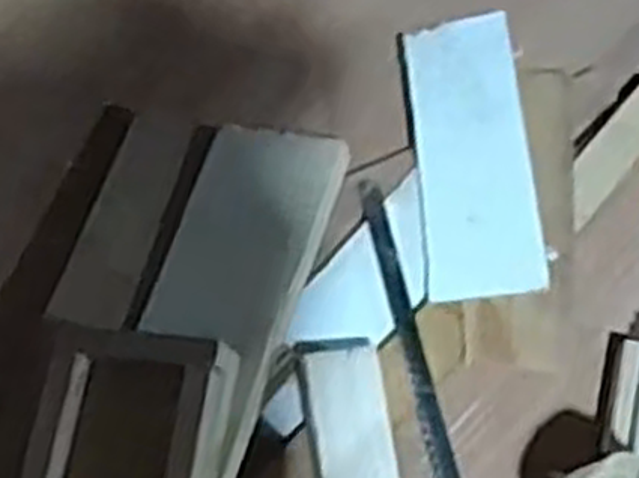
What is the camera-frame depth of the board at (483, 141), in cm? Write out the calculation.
Opposite edges: (459, 19), (490, 299)
Real size parallel to the image plane ≈ 16.3 cm
Apparent size = sqrt((490 - 459)^2 + (299 - 19)^2) = 282 px
Focal length ≈ 1110 px
Distance from the camera = focal length * real size / apparent size = 1110 * 16.3 / 282 = 64.2 cm
